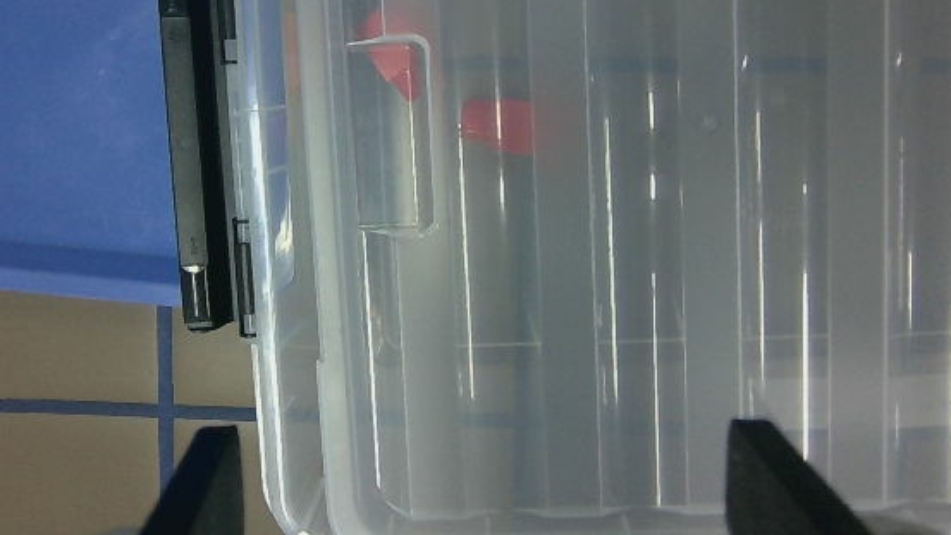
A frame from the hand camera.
In the wrist cam, what up/down offset separates the end effector's pointing axis from the handle near (198, 133)? I need it in inches. Just the number. Use signs: + is up. +1.7
What left-right shift would put the TCP in line with the handle near (198, 133)? I need it in inches. Just the number. Use signs: + is right. -4.4
